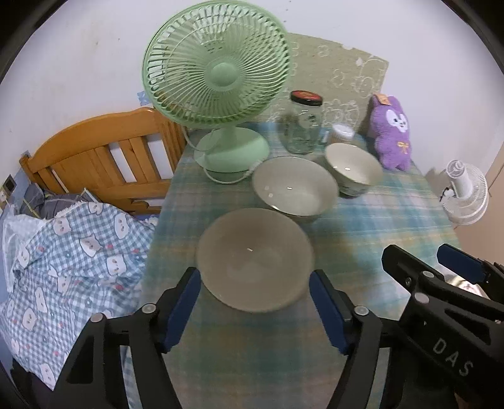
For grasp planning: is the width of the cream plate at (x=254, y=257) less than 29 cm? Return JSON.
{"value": true}

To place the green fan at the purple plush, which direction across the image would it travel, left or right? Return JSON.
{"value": "right"}

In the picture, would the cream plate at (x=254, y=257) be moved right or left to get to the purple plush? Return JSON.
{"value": "right"}

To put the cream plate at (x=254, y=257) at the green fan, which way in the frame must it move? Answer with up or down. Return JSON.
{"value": "up"}

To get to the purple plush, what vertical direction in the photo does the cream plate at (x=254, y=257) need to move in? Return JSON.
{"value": "up"}

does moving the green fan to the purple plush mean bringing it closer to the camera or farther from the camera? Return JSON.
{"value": "farther"}

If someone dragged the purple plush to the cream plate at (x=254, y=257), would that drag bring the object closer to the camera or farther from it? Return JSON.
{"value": "closer"}

